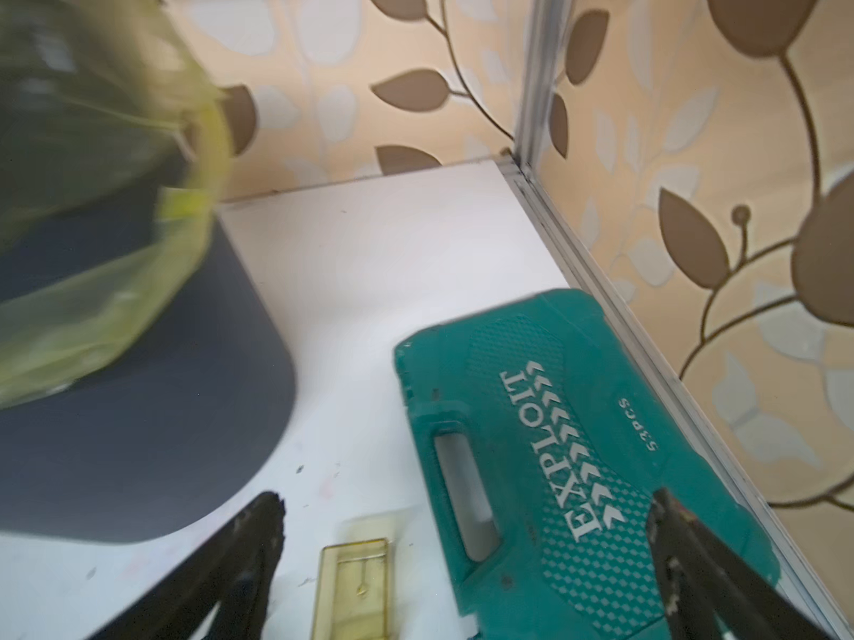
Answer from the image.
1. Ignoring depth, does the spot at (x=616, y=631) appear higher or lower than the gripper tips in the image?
Lower.
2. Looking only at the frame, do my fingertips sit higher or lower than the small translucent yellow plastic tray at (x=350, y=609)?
Higher.
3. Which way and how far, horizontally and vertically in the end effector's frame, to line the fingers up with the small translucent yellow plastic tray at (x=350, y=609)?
3.1 inches to the left, 7.4 inches down.
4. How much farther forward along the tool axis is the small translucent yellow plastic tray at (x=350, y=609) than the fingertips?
Around 2.8 inches.
